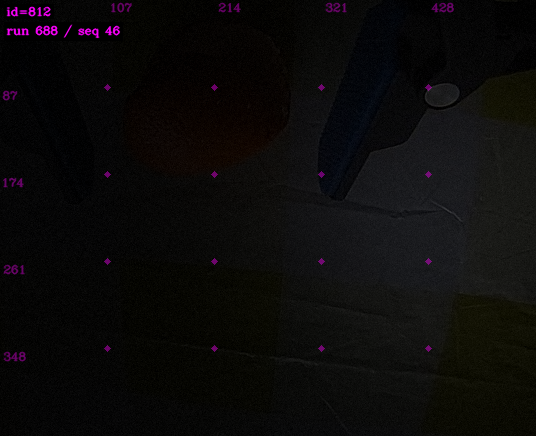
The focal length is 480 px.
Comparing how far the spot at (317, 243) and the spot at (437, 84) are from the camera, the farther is the spot at (317, 243).
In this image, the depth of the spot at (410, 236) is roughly 14.6 centimeters.
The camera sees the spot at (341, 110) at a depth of 10.6 centimeters.
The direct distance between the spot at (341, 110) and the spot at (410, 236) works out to 5.7 centimeters.
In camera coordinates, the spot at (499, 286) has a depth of 14.4 centimeters.
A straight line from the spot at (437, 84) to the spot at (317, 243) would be 7.9 centimeters long.
